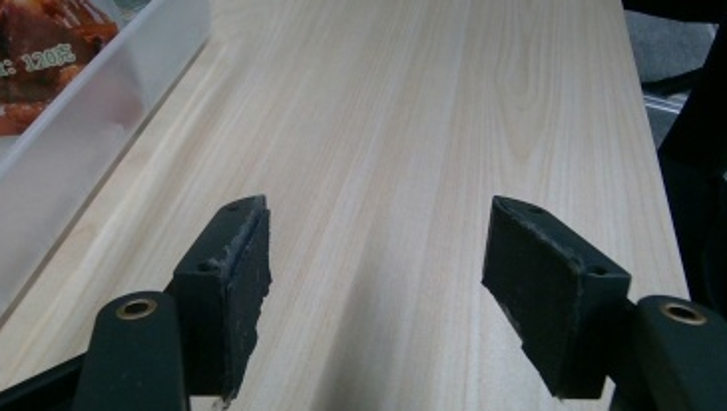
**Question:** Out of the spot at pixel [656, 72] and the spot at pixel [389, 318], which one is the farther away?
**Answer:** Probably the spot at pixel [656, 72].

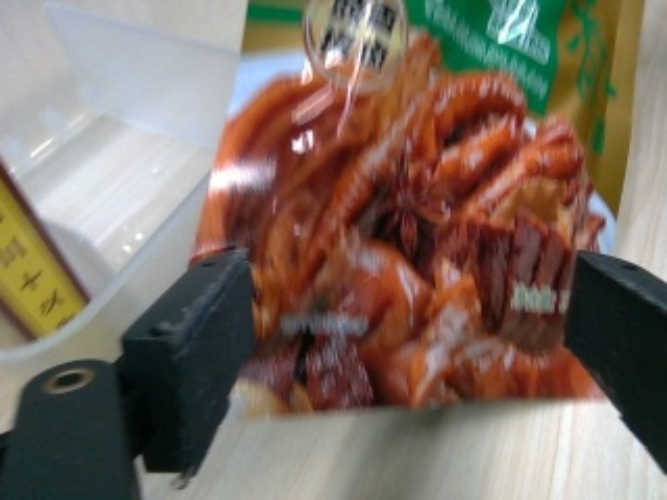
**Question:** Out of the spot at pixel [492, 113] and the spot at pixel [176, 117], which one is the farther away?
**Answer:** Probably the spot at pixel [176, 117].

